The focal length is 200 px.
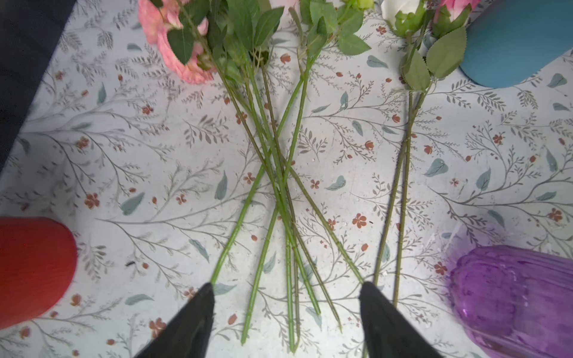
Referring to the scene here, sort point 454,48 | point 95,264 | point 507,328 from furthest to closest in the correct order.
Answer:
point 454,48 → point 95,264 → point 507,328

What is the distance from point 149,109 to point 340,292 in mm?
328

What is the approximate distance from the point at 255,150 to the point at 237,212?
0.248 feet

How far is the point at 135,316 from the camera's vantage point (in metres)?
0.223

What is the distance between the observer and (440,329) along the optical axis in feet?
0.733

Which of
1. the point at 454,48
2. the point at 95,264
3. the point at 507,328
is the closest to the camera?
the point at 507,328

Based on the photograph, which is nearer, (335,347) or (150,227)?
(335,347)

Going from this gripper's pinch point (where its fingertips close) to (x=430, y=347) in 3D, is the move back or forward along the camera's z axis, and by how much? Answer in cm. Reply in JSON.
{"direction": "back", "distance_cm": 3.4}

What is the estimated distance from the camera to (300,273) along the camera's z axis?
0.228 m

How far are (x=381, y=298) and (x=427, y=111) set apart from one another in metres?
0.282

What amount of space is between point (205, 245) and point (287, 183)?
0.396ft

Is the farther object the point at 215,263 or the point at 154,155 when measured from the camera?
the point at 154,155

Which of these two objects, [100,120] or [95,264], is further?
[100,120]

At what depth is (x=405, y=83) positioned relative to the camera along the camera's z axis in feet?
0.929

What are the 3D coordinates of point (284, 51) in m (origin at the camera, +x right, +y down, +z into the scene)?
(-0.003, -0.174, 0.292)

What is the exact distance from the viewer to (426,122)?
272 mm

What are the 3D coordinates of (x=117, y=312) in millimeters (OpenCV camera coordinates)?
(-190, 139, 224)

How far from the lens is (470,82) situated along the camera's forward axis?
0.933ft

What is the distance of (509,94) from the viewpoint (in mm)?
281

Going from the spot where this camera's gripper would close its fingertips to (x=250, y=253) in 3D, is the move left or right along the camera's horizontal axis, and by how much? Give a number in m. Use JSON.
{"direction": "left", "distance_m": 0.043}

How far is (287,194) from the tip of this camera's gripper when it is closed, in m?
0.150

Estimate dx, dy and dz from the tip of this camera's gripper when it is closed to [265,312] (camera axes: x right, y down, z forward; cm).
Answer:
(-2.4, 8.9, 13.1)

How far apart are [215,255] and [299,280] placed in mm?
101

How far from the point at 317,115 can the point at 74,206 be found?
0.324 m

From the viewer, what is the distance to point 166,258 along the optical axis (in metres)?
0.236

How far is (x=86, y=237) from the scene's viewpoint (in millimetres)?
240

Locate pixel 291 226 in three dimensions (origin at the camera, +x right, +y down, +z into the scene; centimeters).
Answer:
(0.5, 5.1, 23.0)
